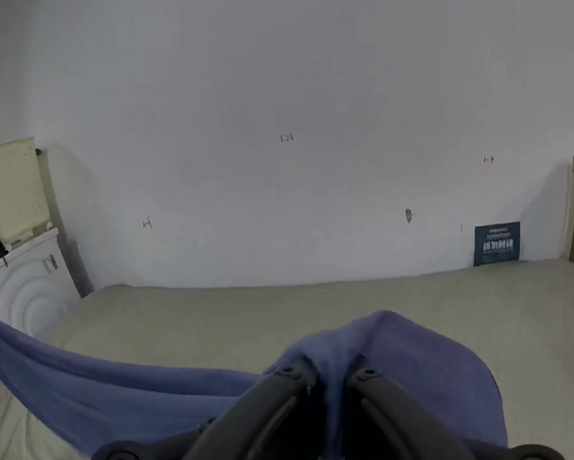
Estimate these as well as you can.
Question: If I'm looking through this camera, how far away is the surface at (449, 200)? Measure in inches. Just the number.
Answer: 28.6

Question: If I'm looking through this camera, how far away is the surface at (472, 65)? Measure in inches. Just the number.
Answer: 22.7

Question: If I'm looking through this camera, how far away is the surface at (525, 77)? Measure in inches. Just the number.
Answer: 20.8

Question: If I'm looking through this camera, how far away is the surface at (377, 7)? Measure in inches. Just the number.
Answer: 23.4

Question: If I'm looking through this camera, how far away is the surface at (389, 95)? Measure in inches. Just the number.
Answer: 26.7

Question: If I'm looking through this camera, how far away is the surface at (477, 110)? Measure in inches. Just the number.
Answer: 24.3

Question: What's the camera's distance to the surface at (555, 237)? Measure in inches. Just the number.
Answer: 25.3

